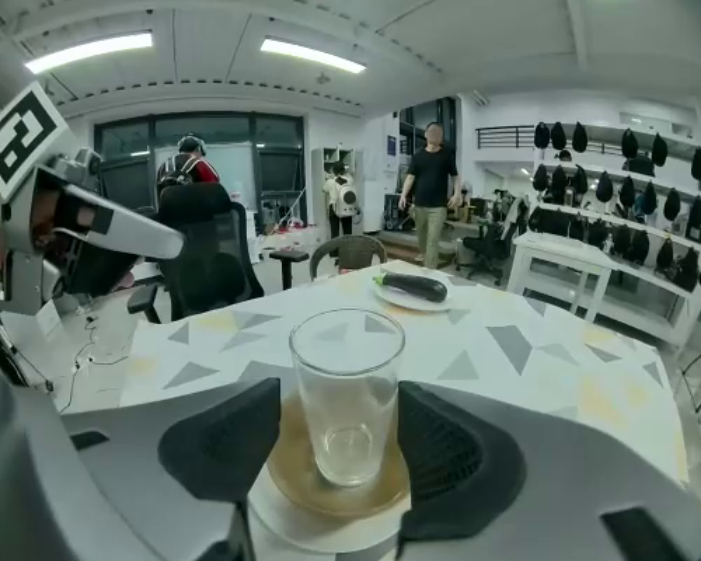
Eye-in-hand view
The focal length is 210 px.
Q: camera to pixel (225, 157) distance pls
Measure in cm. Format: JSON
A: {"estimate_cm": 295.9}
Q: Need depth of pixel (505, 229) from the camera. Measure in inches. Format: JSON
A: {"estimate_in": 85.6}
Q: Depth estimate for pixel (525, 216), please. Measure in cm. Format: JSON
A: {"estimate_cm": 195.4}
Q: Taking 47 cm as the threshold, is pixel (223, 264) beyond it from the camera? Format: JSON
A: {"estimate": true}
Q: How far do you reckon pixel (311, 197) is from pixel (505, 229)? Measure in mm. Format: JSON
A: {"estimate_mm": 3107}
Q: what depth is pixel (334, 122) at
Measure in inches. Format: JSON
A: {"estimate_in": 135.9}
